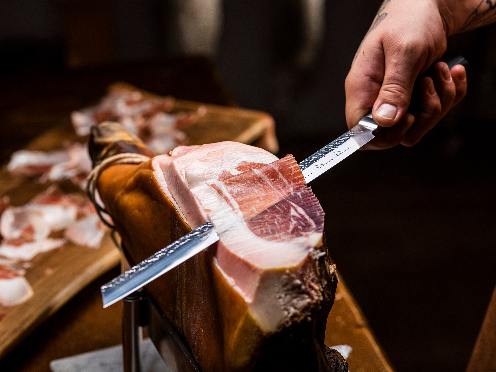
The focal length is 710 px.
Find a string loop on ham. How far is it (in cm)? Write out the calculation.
Pixel: (100, 169)
Edges: (93, 203), (126, 152)
Apparent size = √((126 - 93)² + (203 - 152)²) = 61 px
Real size ≈ 6.5 cm
Distance from the camera = focal length × real size / apparent size = 710 × 6.5 / 61 = 75.7 cm
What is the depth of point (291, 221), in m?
0.575
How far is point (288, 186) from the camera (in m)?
0.602
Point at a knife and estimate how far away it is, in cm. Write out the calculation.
Pixel: (209, 231)
Edges: (102, 298), (467, 63)
Apparent size = √((467 - 102)² + (298 - 63)²) = 434 px
Real size ≈ 34.7 cm
Distance from the camera = focal length × real size / apparent size = 710 × 34.7 / 434 = 56.8 cm
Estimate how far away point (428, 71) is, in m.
0.841
